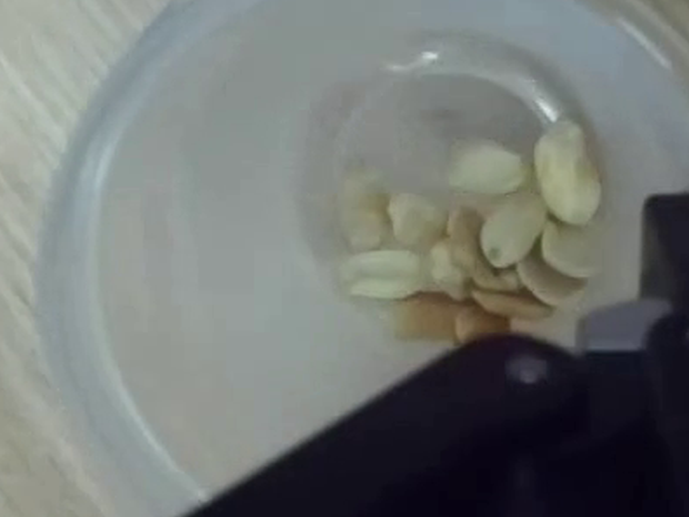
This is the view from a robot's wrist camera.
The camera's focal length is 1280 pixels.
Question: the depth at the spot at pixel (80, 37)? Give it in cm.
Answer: Roughly 27.4 cm from the viewpoint.

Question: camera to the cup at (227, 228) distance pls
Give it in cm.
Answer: 23.9 cm.

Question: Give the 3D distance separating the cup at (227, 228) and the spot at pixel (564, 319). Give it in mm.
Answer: Estimated: 64 mm.

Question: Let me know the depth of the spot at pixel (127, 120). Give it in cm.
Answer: Roughly 21.2 cm.

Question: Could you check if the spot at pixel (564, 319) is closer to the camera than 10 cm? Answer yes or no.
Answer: No.

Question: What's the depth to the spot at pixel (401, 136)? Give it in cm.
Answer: Estimated at 24.1 cm.

